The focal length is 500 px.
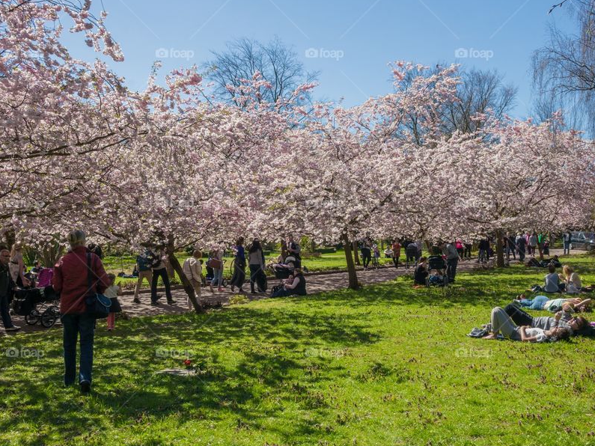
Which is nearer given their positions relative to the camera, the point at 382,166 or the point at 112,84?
the point at 112,84

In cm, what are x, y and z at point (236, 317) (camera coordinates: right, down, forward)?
(-147, 229, 1216)

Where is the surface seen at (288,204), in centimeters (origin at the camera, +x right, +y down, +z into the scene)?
(-29, -61, 1649)

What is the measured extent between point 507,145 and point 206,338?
2181 cm

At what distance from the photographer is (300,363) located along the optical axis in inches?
297

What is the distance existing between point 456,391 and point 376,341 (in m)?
3.00

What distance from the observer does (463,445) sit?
4.55 metres

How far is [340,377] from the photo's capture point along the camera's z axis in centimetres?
675

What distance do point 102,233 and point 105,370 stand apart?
139 inches

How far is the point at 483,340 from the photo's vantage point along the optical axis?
28.8 feet

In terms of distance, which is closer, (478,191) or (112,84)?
(112,84)

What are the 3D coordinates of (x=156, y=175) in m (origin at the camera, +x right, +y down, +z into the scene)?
(-2.78, -0.94, 9.94)

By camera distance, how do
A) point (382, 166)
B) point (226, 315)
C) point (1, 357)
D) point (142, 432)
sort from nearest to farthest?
1. point (142, 432)
2. point (1, 357)
3. point (226, 315)
4. point (382, 166)

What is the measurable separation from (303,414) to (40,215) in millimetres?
6142

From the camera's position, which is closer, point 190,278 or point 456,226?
point 190,278

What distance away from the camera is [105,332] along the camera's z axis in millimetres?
10571

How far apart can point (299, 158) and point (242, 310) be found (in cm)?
638

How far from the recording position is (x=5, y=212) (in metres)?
8.55

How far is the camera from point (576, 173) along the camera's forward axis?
24804 mm

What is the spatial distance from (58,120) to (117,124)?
0.92 metres

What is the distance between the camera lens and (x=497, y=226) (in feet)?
76.8

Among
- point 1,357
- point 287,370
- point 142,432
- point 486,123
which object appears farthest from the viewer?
point 486,123

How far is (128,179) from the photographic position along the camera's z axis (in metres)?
10.0
